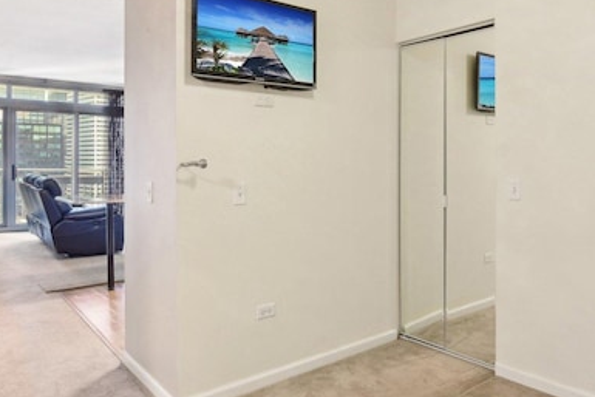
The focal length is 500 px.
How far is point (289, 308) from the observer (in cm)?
307

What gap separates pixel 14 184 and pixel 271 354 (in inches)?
306

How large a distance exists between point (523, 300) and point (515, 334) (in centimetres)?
21

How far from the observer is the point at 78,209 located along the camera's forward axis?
681cm

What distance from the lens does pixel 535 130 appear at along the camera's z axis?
2.69 metres

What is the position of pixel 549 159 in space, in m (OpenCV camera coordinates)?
(1.38, -0.21, 2.64)

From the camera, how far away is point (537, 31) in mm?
2641

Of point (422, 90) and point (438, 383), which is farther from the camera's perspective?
point (422, 90)

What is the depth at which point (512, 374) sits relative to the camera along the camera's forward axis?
2.90m

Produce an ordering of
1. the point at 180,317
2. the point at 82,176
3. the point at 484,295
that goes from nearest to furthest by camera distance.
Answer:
1. the point at 180,317
2. the point at 484,295
3. the point at 82,176

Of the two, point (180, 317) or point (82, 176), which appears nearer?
point (180, 317)

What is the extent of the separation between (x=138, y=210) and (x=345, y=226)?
4.19 feet

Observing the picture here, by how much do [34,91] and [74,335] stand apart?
6.60 m

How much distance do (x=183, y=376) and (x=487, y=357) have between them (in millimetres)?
1818

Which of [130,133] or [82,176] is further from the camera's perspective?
[82,176]

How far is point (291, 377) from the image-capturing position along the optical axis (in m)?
3.06

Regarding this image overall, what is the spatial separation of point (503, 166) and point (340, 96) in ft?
3.60

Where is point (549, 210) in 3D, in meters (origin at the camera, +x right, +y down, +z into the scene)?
(1.38, 0.07, 2.66)

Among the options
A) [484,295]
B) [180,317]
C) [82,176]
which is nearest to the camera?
[180,317]

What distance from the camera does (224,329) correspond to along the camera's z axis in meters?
2.82

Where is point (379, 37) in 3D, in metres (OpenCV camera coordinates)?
(0.57, -1.12, 3.39)

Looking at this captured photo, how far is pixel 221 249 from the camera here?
2777mm

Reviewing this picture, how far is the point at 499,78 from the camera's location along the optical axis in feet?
9.28
